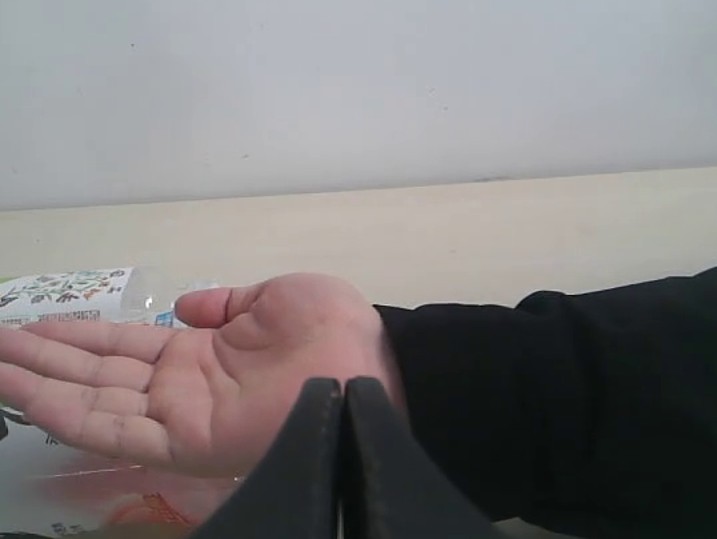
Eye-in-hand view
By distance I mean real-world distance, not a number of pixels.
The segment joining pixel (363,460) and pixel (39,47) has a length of 0.654 meters.
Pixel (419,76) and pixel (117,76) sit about 0.297 meters from each other.
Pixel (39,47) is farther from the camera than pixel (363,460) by 0.527 meters.
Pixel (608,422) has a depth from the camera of 0.222 meters.
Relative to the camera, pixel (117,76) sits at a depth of 0.635 meters.
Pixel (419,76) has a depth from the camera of 0.646 meters.
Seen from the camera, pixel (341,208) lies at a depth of 0.662 meters.
